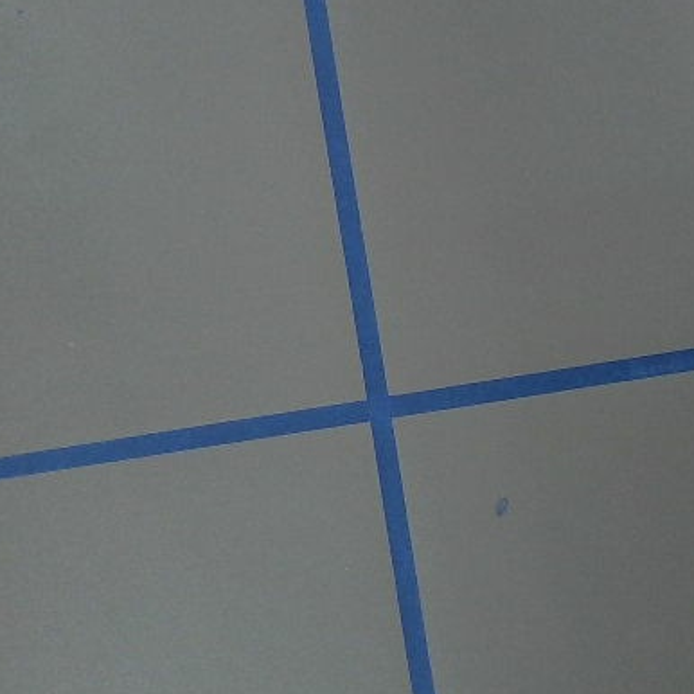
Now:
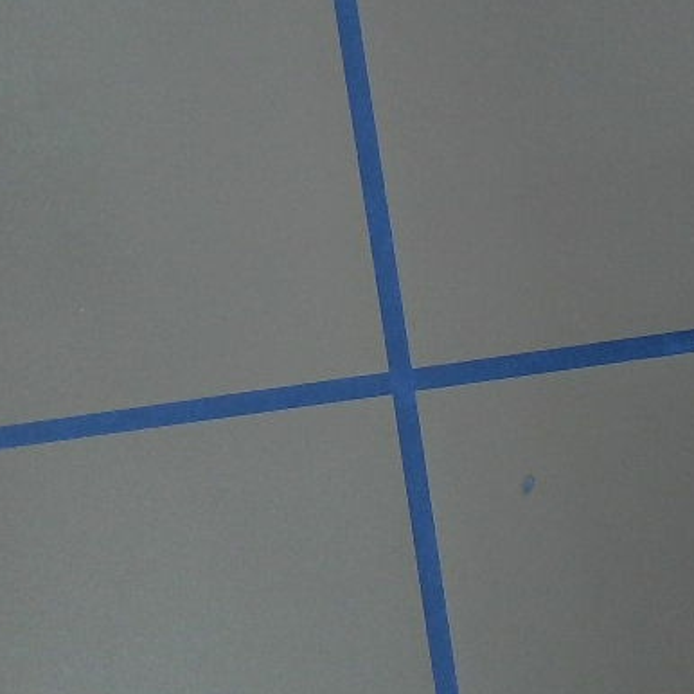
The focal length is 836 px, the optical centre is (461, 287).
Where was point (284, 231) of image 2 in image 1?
[265, 265]
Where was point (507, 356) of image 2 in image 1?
[481, 383]
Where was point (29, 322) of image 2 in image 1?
[22, 356]
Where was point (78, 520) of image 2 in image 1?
[69, 547]
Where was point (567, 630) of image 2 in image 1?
[542, 647]
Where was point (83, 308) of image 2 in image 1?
[73, 342]
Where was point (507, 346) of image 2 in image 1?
[480, 372]
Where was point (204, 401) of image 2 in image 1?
[189, 430]
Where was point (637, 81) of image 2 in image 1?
[600, 117]
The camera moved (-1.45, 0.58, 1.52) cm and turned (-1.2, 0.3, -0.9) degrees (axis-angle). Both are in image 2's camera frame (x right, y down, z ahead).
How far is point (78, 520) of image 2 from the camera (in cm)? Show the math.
In image 1: (69, 547)
Lens distortion: small
With the camera's turn undone = (69, 547) rotated by (1.2, -0.3, 0.9) degrees = (62, 522)
Shift in x = 62 - 78 = -16 px
Pixels from centre = 62 - 461 = -399 px
Depth = (focal length * move right - pixels from centre * move ahead) / shift = (836 * (-1.45) - (-399) * 1.52) / (-16) = (-1212.2 - (-606.48)) / (-16) = -605.72 / (-16) = 37.9 cm
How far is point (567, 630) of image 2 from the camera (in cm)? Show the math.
In image 1: (542, 647)
Lens distortion: small
With the camera's turn undone = (542, 647) rotated by (1.2, -0.3, 0.9) degrees = (531, 627)
Shift in x = 531 - 567 = -36 px
Pixels from centre = 531 - 461 = 70 px
Depth = (focal length * move right - pixels from centre * move ahead) / shift = (836 * (-1.45) - 70 * 1.52) / (-36) = (-1212.2 - 106.4) / (-36) = -1318.6 / (-36) = 36.6 cm
